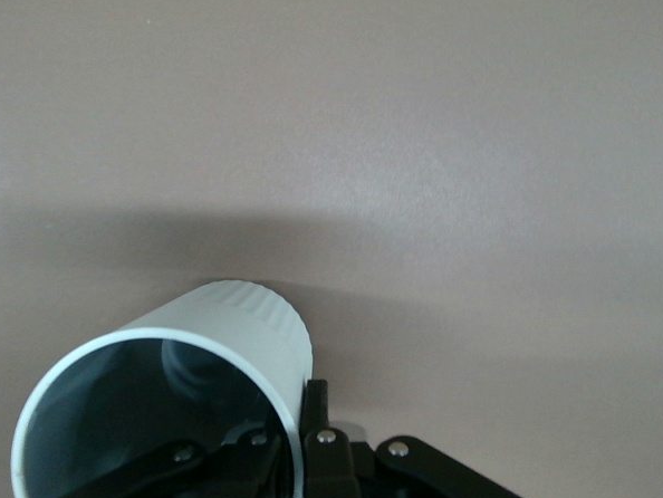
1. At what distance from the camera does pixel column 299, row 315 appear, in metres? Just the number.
0.221
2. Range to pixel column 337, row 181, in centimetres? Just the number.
21.5
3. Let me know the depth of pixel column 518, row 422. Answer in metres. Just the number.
0.227
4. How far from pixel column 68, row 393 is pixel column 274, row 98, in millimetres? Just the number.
151
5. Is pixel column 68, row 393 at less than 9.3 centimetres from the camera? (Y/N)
N
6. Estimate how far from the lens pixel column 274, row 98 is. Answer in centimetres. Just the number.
21.1
